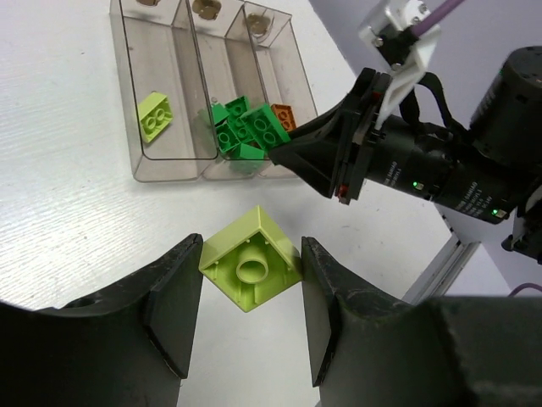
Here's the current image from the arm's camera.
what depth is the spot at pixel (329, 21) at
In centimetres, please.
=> 67.4cm
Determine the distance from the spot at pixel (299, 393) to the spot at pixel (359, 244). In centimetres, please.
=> 22.1cm
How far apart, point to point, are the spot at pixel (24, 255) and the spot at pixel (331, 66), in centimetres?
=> 54.4cm
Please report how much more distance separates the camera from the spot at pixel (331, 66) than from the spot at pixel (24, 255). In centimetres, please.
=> 31.1cm
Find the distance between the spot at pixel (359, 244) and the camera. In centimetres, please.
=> 49.7cm
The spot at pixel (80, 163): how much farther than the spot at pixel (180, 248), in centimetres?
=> 21.0cm
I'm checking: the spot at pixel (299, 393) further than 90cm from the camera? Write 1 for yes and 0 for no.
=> 0
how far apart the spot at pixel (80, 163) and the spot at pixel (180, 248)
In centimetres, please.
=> 26.8cm
